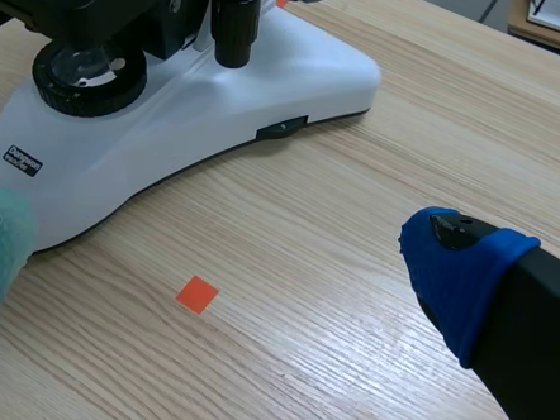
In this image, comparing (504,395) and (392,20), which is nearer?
(504,395)

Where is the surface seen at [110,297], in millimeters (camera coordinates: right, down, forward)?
(-102, 53, 294)

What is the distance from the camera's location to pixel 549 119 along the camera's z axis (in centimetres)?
42.6

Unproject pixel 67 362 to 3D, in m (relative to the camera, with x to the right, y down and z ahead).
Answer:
(-0.119, 0.086, 0.271)

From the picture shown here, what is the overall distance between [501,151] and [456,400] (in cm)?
20.6

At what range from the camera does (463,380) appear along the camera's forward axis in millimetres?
294

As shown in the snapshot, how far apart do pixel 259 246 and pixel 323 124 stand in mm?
122

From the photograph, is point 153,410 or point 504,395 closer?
point 504,395

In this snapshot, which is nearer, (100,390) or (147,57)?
(100,390)

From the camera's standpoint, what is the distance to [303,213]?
1.133 feet

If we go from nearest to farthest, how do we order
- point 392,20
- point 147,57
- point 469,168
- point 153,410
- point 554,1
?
point 153,410
point 147,57
point 469,168
point 392,20
point 554,1

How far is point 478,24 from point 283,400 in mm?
406

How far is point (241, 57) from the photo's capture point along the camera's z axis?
12.36 inches

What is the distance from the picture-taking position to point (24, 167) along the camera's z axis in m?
0.27

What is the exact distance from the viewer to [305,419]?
0.890 ft

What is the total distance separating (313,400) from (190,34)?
0.759ft

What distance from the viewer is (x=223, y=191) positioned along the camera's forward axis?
13.65 inches

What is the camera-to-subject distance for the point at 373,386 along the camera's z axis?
0.29m

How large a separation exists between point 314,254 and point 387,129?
0.13m

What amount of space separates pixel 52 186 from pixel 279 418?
0.18 metres

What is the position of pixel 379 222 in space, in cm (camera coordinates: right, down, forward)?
(6.9, 0.8, 34.9)

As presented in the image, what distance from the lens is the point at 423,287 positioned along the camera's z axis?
4.30 inches

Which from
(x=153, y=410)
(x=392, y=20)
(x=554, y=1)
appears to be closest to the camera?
(x=153, y=410)
